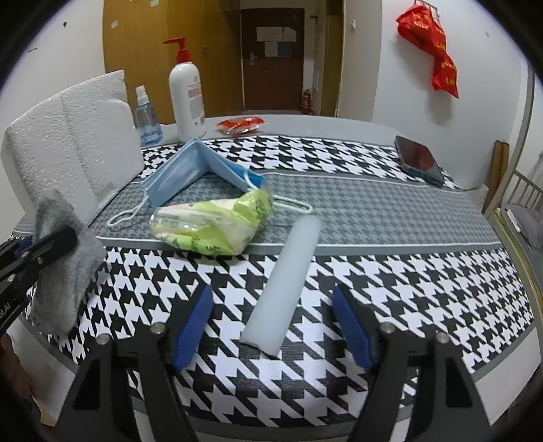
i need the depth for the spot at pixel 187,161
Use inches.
8.0

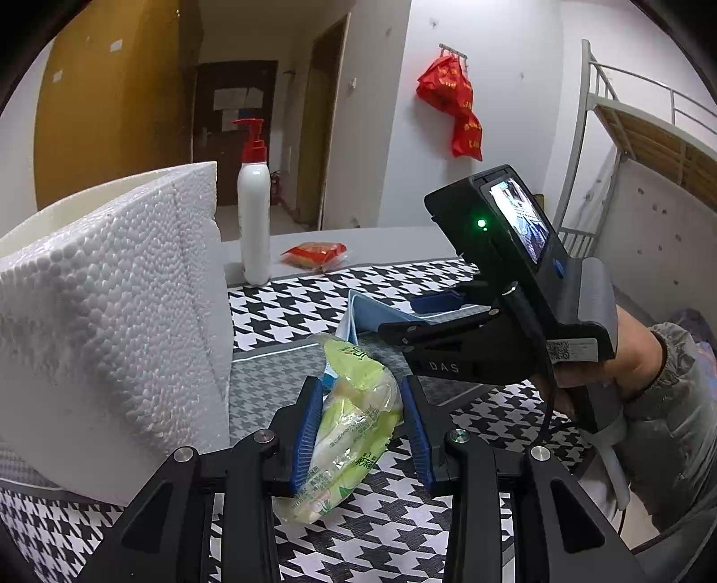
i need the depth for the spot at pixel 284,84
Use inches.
100.1

